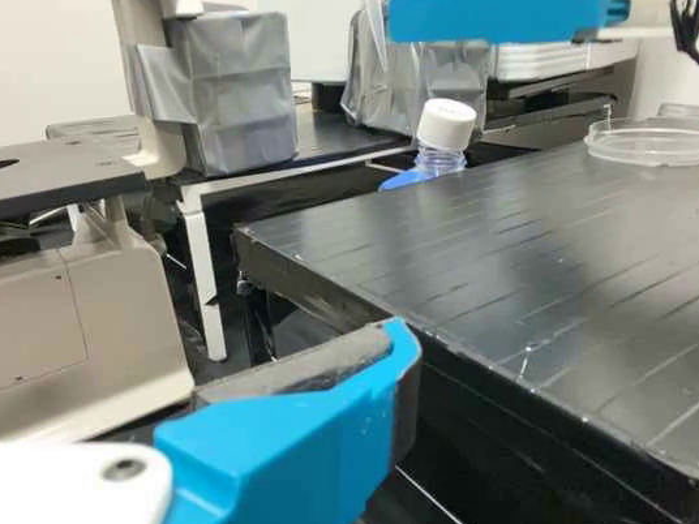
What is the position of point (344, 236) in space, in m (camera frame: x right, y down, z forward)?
(-0.002, -0.013, 0.294)

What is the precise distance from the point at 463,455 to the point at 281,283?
0.129 metres

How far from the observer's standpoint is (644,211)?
30.7cm

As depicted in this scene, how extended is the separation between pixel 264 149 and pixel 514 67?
256mm

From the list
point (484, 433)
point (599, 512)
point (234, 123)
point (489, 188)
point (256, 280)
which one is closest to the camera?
point (599, 512)

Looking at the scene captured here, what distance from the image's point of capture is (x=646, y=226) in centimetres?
28.6

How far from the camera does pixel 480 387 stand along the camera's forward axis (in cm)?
18.1

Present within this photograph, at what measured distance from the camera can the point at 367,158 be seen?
506 millimetres

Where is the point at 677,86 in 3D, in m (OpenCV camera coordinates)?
(0.390, -0.209, 0.697)

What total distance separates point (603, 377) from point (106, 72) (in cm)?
102.5

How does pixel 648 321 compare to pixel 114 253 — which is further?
pixel 114 253

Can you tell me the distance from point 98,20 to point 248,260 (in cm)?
84.9

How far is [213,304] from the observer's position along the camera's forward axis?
0.464m

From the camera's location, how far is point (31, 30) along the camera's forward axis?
914 millimetres

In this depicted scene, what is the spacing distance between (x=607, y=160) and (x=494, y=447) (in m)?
0.297

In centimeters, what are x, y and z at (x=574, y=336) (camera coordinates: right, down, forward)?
(7.4, 2.5, 19.1)

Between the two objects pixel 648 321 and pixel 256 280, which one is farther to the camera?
pixel 256 280

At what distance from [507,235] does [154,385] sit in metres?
0.284

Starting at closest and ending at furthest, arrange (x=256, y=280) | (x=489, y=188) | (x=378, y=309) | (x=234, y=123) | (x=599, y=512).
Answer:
(x=599, y=512)
(x=378, y=309)
(x=256, y=280)
(x=489, y=188)
(x=234, y=123)

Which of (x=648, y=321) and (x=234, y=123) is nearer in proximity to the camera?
(x=648, y=321)

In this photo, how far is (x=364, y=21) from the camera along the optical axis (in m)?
0.541

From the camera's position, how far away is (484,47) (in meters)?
0.513

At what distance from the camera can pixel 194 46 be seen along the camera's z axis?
392 mm
